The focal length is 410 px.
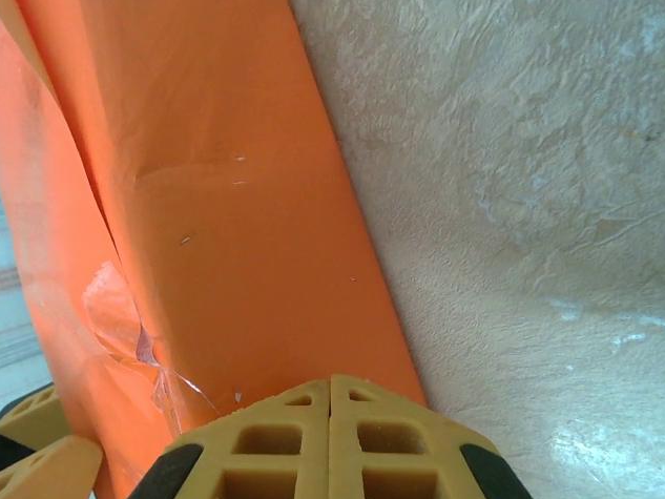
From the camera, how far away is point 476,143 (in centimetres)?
10.0

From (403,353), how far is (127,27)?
116mm

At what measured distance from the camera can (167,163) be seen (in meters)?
0.10

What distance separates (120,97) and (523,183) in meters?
0.10

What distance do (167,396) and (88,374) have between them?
0.08 metres

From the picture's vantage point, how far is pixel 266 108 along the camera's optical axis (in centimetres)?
11.3

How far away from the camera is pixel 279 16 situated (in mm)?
122

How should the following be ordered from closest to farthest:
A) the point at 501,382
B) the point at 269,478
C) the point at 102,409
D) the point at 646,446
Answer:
the point at 269,478 → the point at 646,446 → the point at 501,382 → the point at 102,409

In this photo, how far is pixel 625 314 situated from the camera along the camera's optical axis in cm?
8.7

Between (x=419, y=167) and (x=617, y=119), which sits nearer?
(x=617, y=119)

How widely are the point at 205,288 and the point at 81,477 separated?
0.384ft

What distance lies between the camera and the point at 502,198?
99 mm

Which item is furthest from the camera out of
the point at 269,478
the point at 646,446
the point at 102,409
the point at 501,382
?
the point at 102,409

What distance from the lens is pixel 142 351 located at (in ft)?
0.34

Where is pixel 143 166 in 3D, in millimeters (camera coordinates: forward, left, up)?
(96, 44, 19)

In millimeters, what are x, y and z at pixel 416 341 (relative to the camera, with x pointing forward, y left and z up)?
(129, -26, -29)

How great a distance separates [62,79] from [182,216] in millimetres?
51

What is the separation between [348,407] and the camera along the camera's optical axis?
0.250ft

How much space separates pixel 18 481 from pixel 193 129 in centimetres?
14.1

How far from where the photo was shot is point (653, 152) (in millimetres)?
77

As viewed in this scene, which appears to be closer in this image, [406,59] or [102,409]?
[406,59]

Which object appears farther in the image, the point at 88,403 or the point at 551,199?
the point at 88,403

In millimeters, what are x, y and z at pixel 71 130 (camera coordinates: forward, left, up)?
(107, 68, 31)
